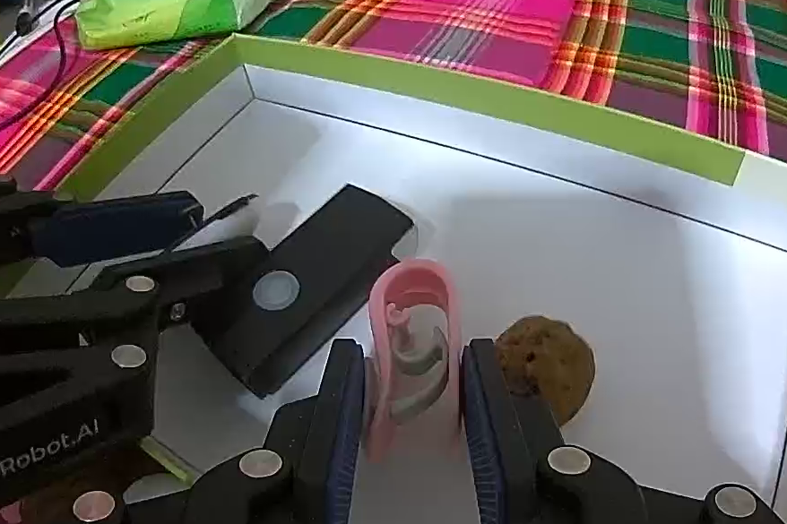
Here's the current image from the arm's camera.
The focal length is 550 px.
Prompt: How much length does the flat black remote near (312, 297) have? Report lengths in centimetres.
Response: 6.6 cm

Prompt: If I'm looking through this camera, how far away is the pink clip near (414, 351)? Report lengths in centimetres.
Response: 12.7 cm

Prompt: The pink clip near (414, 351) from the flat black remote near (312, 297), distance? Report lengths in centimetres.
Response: 3.2 cm

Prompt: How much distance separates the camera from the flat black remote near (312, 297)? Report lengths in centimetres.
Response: 14.2 cm

